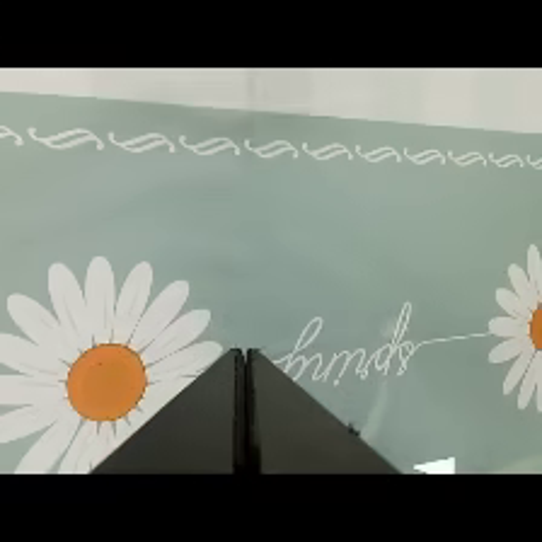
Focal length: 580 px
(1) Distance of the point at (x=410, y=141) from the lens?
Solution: 0.343 metres
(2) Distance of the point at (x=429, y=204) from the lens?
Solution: 0.355 metres
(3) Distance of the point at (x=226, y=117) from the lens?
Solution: 0.292 metres
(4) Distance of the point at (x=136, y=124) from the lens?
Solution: 0.272 metres
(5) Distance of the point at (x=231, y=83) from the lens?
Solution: 0.290 metres
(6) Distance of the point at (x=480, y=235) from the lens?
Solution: 0.376 metres
